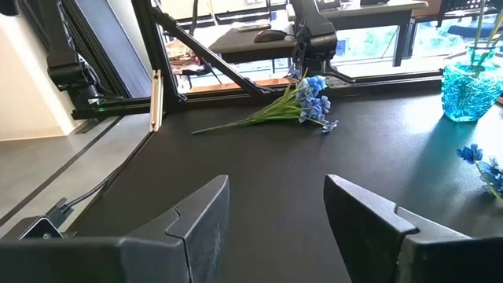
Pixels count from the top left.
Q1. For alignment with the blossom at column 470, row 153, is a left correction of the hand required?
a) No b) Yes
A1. a

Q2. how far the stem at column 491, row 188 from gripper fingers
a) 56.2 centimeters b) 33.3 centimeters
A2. b

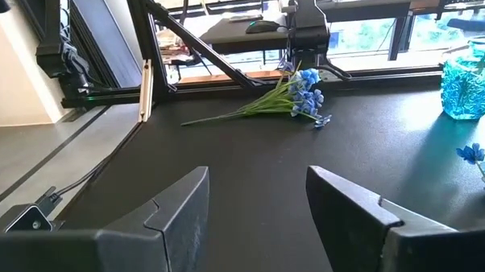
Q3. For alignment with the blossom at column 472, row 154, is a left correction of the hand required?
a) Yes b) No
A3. b

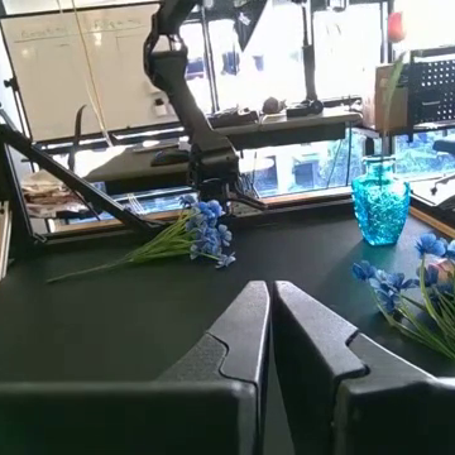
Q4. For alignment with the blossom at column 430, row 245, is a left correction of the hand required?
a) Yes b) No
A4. b

